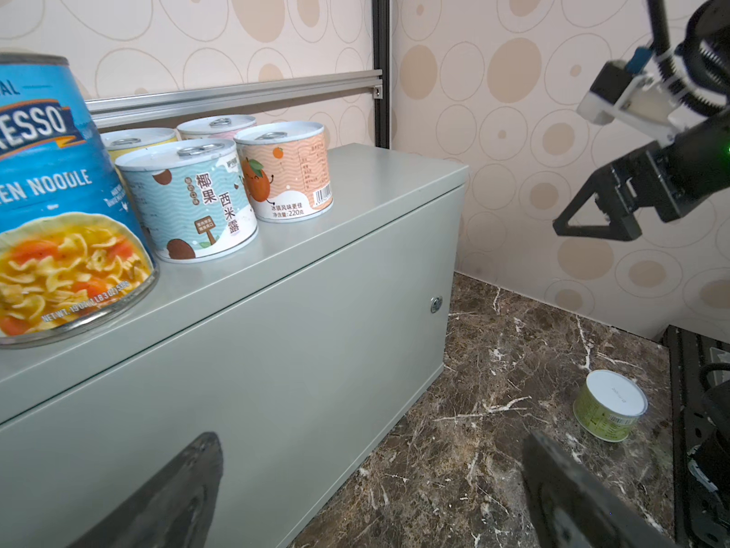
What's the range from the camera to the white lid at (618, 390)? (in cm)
The camera is 43.8 cm from the white lid at (618, 390).

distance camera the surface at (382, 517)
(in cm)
About 38.7 cm.

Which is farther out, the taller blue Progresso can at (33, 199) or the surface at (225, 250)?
The surface at (225, 250) is the farther one.

